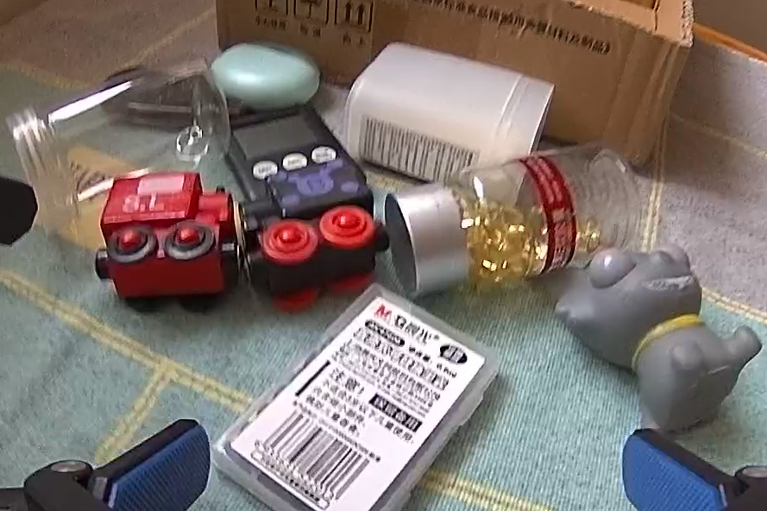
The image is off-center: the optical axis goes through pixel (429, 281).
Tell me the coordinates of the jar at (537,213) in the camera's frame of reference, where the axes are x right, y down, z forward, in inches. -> (1.7, -1.0, 9.0)
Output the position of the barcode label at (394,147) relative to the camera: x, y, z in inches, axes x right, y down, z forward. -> (-0.4, -2.3, 11.0)
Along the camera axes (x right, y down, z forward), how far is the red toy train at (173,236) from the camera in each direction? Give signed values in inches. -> (-3.3, -0.6, 8.3)
